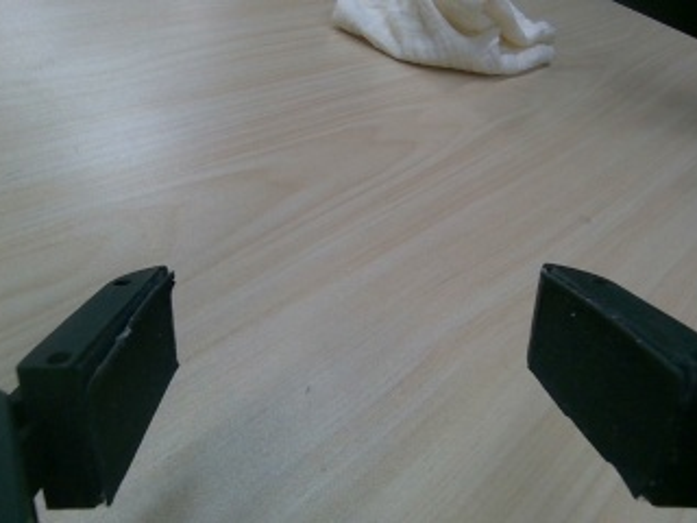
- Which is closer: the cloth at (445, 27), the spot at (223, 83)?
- Should be the spot at (223, 83).
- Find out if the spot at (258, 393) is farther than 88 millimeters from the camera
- Yes.
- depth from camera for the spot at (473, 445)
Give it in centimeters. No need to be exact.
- That's 16 centimeters.
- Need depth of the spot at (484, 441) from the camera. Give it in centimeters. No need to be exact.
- Around 16 centimeters.
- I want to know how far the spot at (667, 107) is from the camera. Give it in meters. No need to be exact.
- Somewhere near 0.37 meters.
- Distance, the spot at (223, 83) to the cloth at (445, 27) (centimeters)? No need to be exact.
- That's roughly 15 centimeters.
